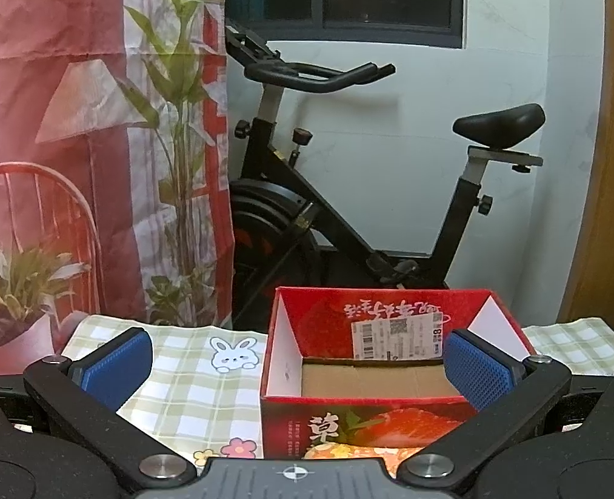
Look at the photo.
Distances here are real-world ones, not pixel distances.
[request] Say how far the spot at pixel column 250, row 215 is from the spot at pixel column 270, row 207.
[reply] 69 mm
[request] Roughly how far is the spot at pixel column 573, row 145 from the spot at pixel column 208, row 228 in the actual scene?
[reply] 969 mm
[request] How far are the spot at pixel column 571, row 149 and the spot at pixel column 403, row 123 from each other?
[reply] 548 mm
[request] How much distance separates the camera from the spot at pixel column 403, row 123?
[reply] 1389 mm
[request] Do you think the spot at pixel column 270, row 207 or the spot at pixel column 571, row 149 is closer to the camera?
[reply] The spot at pixel column 571, row 149
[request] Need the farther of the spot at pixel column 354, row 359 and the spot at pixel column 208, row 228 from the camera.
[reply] The spot at pixel column 208, row 228
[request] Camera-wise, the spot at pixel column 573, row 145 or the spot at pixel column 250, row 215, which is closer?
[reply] The spot at pixel column 573, row 145
